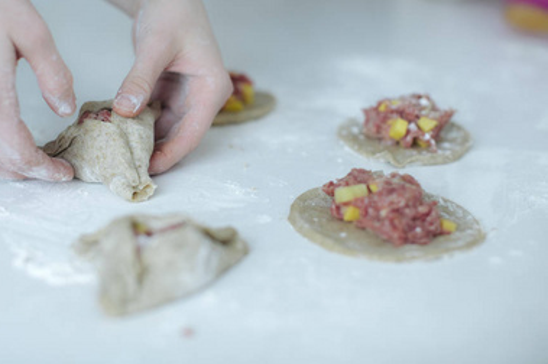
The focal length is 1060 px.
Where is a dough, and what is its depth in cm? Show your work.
Pixel: (372, 244)
Opposite edges: (288, 220), (483, 239)
Size in pixels = sqrt((483 - 288)**2 + (239 - 220)**2) = 196 px
Physical size ~ 10.6 cm
Depth = focal length * physical size / size in pixels = 1060 * 10.6 / 196 = 57.3 cm
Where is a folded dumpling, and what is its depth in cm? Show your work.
Pixel: (158, 259)
Opposite edges: (97, 267), (246, 246)
Size in pixels = sqrt((246 - 97)**2 + (267 - 246)**2) = 150 px
Physical size ~ 7.4 cm
Depth = focal length * physical size / size in pixels = 1060 * 7.4 / 150 = 52.3 cm
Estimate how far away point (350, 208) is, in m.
0.581
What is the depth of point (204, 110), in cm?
65.9
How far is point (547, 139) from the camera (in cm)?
71.4
